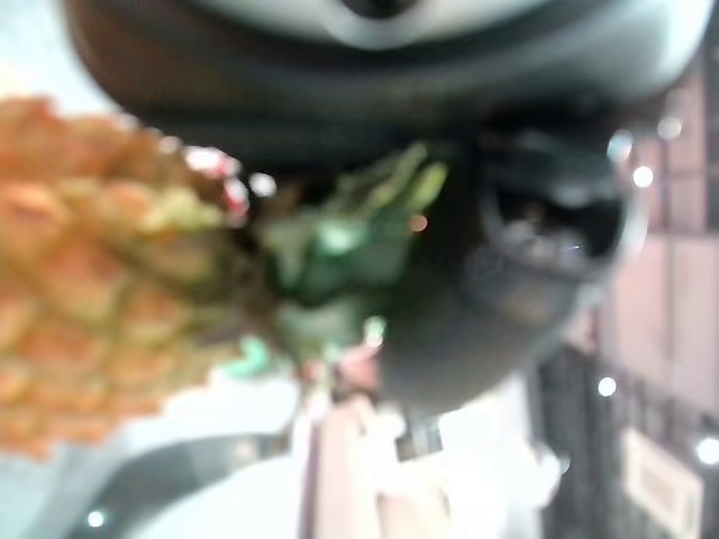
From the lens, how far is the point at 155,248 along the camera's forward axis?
0.298ft

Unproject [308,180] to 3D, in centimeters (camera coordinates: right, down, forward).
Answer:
(-1.7, -2.5, 8.3)

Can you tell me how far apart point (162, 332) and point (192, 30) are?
0.266ft

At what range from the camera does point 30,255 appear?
0.254 feet

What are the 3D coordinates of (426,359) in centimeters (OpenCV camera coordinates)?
(1.2, 1.8, 7.8)

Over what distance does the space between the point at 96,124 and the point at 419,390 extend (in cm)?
10.8

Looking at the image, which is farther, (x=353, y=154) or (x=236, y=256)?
(x=236, y=256)

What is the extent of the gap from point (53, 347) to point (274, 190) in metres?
0.066

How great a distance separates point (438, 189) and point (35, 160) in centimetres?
9.5

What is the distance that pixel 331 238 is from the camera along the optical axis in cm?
8.9

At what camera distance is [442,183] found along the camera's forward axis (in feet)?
0.210

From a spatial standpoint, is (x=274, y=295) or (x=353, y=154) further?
(x=274, y=295)

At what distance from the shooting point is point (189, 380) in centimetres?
10.8

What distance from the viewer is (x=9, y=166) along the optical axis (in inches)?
3.00

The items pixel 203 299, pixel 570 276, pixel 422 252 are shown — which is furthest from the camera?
pixel 203 299

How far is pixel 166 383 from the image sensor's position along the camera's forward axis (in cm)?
10.3

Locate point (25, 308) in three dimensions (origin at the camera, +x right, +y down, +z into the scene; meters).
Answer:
(-0.082, 0.006, 0.077)

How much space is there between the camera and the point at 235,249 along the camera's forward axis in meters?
0.099

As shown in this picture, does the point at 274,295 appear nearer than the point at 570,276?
No

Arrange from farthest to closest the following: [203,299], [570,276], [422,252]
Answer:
[203,299], [422,252], [570,276]

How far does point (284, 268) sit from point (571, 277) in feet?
0.240

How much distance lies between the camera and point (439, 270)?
6.4 cm

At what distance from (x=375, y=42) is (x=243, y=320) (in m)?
0.083
